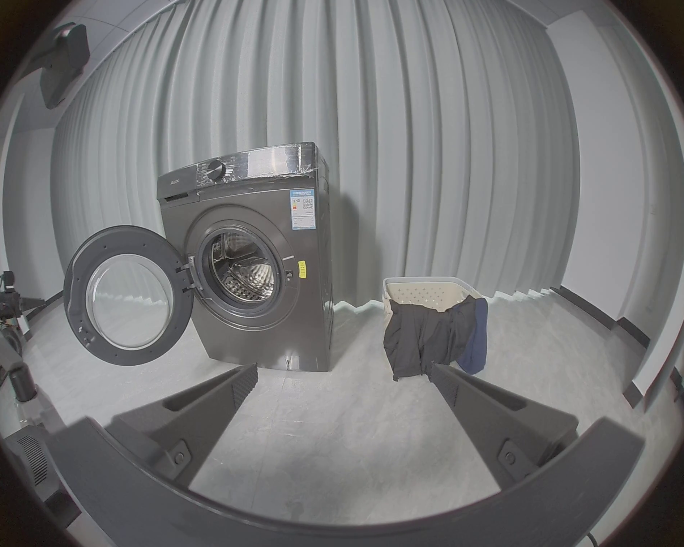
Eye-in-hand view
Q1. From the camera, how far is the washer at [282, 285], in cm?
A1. 58.7 centimeters

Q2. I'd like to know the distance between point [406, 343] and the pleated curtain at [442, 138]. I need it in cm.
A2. 113.5 centimeters

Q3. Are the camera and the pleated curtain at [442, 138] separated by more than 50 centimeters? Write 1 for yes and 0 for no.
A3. 1

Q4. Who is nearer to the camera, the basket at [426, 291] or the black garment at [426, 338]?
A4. The black garment

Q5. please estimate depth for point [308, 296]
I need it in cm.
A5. 59.6 centimeters

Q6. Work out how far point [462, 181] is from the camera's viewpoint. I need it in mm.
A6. 916 millimeters

